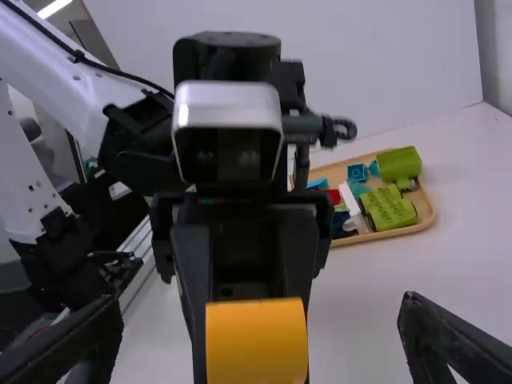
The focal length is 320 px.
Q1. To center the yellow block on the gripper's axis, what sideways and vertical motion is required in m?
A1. Left by 0.001 metres, down by 0.008 metres.

